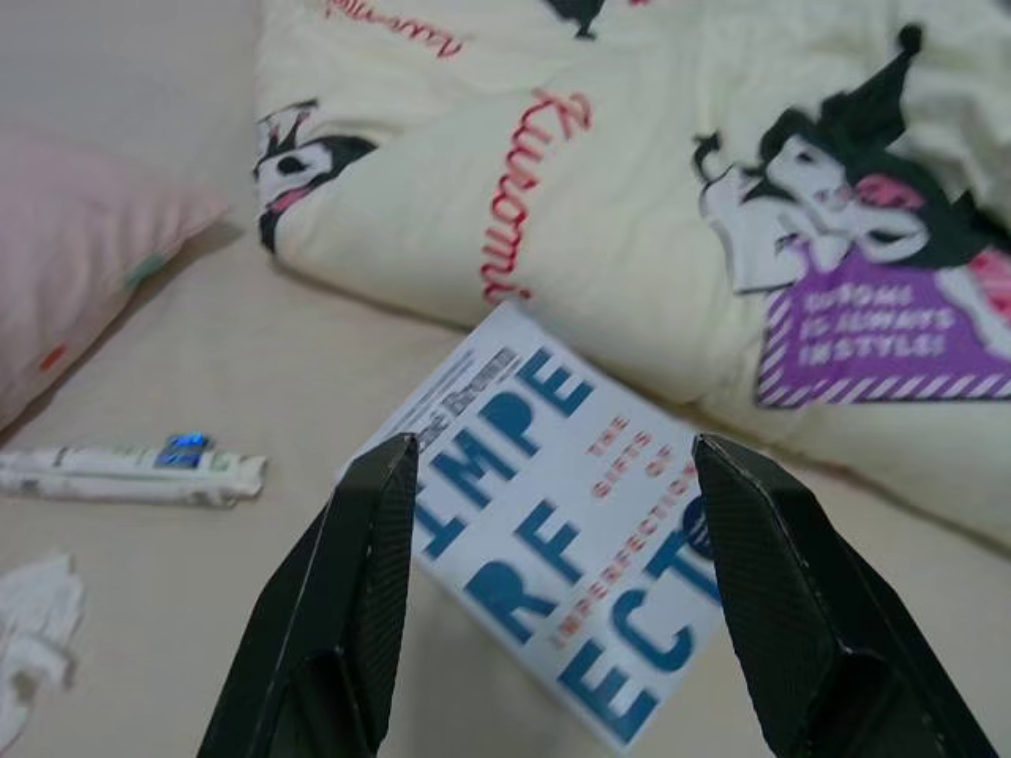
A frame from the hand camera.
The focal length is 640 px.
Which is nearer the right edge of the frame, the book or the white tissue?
the book
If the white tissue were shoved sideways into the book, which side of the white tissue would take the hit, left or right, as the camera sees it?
right
